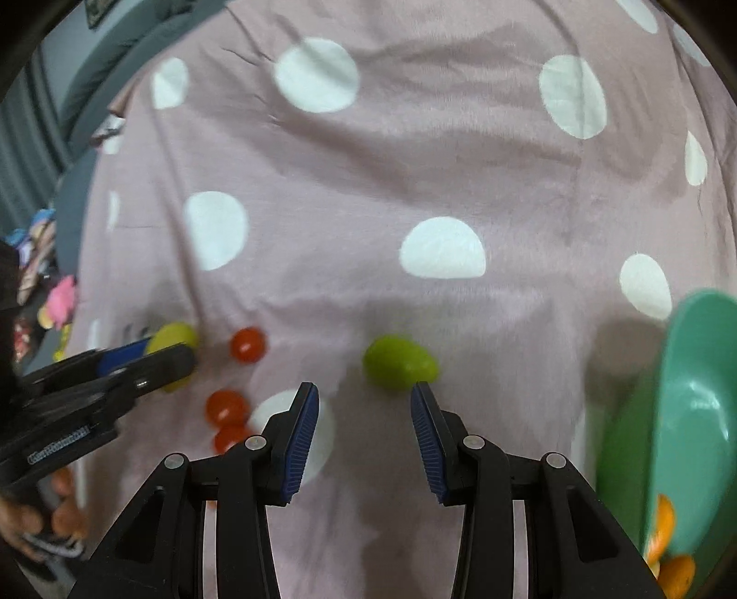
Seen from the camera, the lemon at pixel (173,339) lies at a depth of 0.141 m.
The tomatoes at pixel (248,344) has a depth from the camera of 0.207 m.
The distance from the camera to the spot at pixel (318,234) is 0.221 m.
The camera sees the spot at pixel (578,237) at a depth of 0.190 m.
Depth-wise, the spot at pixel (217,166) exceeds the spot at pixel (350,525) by 0.081 m.
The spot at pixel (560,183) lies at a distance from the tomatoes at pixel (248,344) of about 0.284 m.
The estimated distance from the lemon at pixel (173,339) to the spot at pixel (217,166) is 0.165 m.
